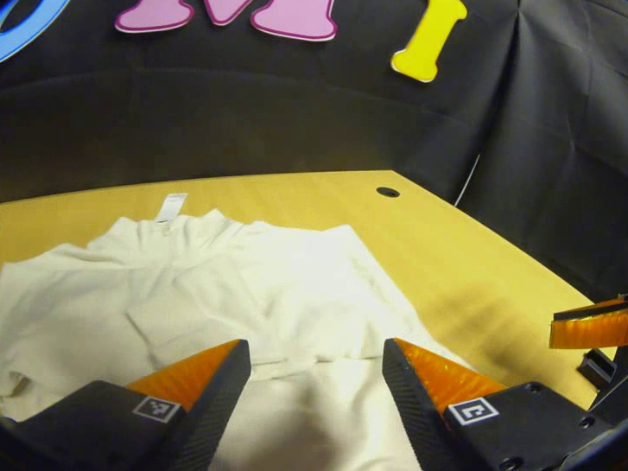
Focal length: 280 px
Question: What is the depth value of the wooden table at (475, 260)?
Answer: About 38.5 cm

Question: Figure out the depth difference between pixel (363, 253) and the closer white garment at (216, 304)
Answer: About 11.5 cm

Question: Pixel (266, 316) is how far from the camera?
Answer: About 23.3 cm

Question: Can you tell me whether pixel (472, 58) or pixel (168, 327) is closer to the camera?
Answer: Pixel (168, 327)

Question: How far back from the lens is pixel (502, 263)?
Answer: About 38.9 cm

Question: What distance is pixel (358, 356) from the camera at?
Answer: About 21.6 cm

Question: Please tell me the depth of pixel (143, 234) as seen from the camera.
Answer: About 32.3 cm

Question: Straight-line distance, the white garment at (216, 304) to the wooden table at (475, 260)?
Answer: About 37.7 cm

